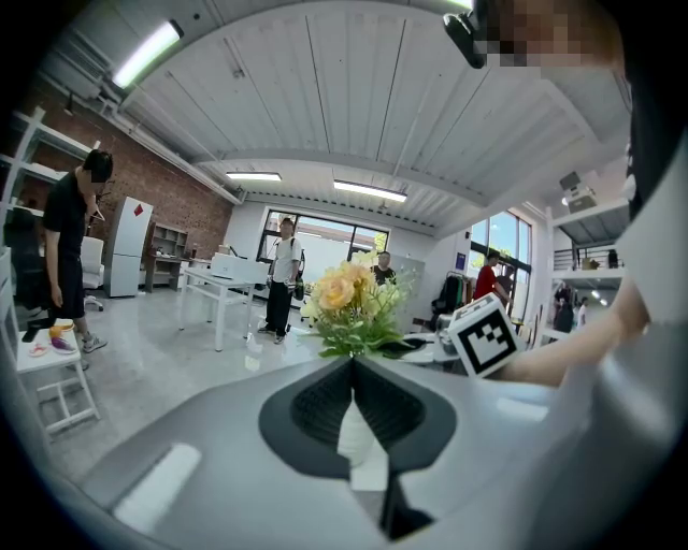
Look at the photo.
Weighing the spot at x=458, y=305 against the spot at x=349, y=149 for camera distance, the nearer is the spot at x=349, y=149.
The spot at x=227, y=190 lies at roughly 3.5 metres from the camera.
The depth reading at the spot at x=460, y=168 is 1.7 metres.
